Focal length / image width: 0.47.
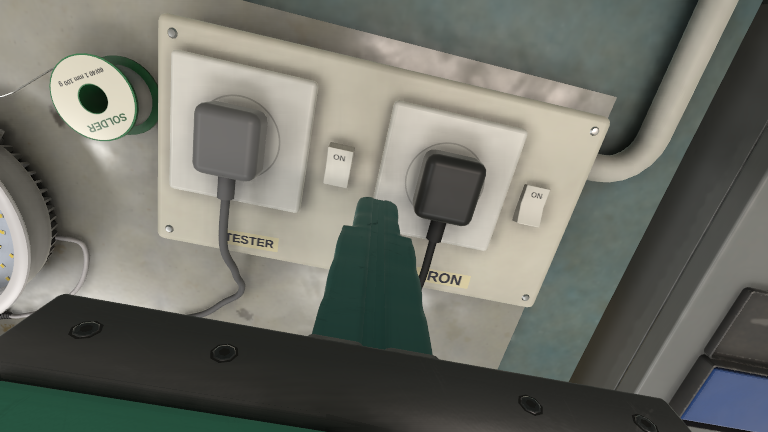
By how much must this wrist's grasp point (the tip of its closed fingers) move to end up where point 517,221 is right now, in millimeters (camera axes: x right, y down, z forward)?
(94, 2, 39)

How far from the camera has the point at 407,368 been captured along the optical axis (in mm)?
74

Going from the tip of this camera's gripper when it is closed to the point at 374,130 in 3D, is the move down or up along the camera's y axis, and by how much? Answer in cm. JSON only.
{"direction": "up", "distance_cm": 5.5}

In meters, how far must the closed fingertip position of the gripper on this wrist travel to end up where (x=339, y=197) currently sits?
0.051

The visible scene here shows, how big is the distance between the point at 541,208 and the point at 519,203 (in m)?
0.015

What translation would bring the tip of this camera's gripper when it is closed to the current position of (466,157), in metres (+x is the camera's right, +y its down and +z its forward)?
(0.054, -0.036, 0.012)

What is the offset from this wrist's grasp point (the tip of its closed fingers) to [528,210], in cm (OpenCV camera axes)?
(10.1, -0.5, 3.9)

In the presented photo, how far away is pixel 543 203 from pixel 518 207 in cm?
1.6

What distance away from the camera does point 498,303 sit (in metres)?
0.330

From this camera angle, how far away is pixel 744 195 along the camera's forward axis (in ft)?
0.965

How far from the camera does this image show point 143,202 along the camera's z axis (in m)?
0.296

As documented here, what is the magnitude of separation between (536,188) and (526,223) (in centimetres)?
2.4

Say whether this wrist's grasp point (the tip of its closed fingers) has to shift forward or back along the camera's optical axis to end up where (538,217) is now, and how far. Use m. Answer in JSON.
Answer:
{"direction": "forward", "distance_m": 0.040}

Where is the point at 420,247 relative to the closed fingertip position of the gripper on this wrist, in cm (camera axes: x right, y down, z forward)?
(3.1, 2.1, 5.5)

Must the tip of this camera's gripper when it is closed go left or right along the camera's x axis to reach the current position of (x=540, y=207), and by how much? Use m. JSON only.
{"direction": "right", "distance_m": 0.109}

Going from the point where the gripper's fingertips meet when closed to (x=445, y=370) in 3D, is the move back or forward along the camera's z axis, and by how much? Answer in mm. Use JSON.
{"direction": "back", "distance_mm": 132}

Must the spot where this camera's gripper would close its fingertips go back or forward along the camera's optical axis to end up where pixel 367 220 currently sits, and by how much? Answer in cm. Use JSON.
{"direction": "back", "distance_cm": 3.9}

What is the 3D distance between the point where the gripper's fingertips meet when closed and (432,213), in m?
0.036

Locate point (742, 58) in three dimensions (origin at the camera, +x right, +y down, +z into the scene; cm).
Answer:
(30.6, -13.4, 31.9)

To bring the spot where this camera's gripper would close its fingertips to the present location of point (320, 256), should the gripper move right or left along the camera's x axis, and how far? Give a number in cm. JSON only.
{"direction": "left", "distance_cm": 4.0}
